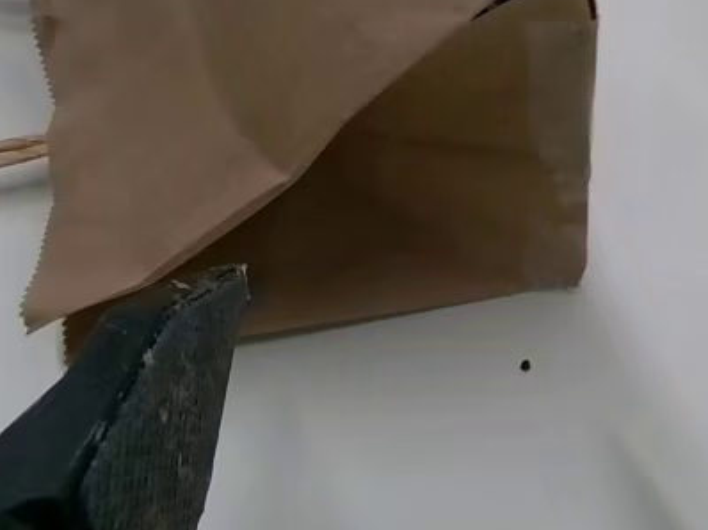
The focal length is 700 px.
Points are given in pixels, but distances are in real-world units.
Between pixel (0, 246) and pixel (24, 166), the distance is 3 centimeters.
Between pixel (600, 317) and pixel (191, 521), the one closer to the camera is pixel (191, 521).
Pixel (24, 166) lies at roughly 20 centimeters from the camera.
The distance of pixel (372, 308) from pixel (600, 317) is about 6 centimeters.
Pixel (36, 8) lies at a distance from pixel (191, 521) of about 19 centimeters.
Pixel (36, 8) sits 22 centimeters from the camera.
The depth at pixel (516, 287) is 18 centimeters.
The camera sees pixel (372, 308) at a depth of 18 centimeters.
